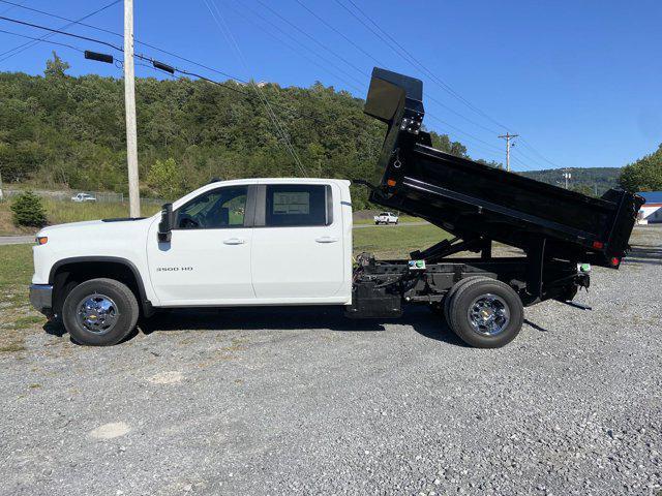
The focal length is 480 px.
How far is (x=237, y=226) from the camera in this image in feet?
18.9

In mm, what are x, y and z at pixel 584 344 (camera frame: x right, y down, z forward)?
(3083, 1174, 5840)

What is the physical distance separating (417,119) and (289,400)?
3223mm

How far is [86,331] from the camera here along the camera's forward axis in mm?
5723

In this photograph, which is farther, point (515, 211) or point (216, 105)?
point (216, 105)

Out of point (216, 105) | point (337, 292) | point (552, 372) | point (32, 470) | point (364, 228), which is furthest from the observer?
point (216, 105)

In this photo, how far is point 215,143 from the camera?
7481cm

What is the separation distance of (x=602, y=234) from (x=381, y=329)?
2.96 metres

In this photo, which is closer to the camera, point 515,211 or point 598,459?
point 598,459

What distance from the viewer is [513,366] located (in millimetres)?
5070

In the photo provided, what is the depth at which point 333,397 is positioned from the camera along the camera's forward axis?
427 cm

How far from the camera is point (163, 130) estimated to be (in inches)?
2995

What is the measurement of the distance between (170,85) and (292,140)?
82.5ft

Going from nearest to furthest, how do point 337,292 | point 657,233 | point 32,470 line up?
point 32,470 < point 337,292 < point 657,233

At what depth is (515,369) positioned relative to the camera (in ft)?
16.3

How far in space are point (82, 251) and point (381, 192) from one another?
366cm

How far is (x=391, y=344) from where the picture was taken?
230 inches

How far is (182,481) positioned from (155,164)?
2894 inches

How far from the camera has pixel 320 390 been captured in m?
4.44

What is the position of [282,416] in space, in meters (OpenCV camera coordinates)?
(-0.39, 1.37, 3.90)

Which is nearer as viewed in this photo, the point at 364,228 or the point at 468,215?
the point at 468,215

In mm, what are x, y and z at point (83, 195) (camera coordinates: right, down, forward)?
(-25347, -5345, 49219)

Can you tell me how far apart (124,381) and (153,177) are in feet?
225
